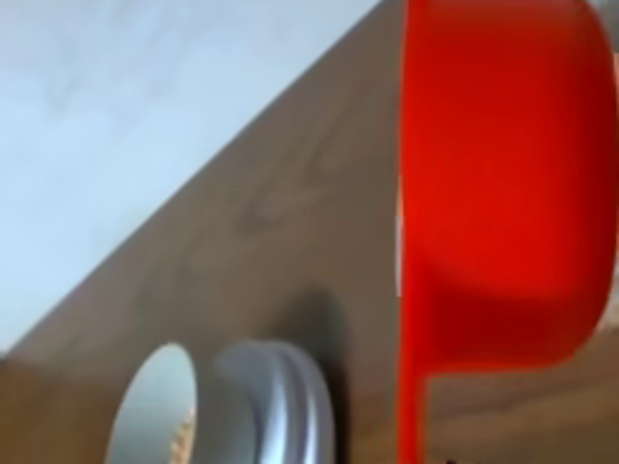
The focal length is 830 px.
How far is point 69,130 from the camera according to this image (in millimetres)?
766

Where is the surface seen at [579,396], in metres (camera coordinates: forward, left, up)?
(0.336, -0.115, -0.070)

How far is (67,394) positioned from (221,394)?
52.2 centimetres

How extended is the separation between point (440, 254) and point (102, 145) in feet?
2.353

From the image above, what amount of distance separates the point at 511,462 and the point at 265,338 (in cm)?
26.2

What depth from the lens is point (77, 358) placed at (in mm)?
938

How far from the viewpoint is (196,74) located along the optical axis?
0.687 metres

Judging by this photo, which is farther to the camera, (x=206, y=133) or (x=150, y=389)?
(x=206, y=133)

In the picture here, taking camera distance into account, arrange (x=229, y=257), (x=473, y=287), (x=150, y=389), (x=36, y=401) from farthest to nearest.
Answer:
(x=36, y=401)
(x=229, y=257)
(x=150, y=389)
(x=473, y=287)

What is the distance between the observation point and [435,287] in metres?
0.098

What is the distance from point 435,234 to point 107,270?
2.911 feet

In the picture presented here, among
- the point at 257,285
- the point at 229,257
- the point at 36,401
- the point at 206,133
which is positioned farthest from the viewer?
the point at 36,401

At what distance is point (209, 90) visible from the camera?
27.63 inches

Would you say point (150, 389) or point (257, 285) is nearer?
point (150, 389)

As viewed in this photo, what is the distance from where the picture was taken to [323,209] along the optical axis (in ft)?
1.890

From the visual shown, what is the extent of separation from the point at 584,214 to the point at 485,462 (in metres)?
0.295

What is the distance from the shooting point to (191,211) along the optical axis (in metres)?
0.789

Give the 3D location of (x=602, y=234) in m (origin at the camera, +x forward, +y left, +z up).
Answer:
(0.098, -0.036, 0.000)

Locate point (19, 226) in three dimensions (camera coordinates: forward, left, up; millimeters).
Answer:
(918, 305, 4)

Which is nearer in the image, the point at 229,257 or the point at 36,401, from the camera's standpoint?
the point at 229,257

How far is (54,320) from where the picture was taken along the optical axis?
1.068m

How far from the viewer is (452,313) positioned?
0.099m

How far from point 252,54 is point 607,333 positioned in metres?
0.410
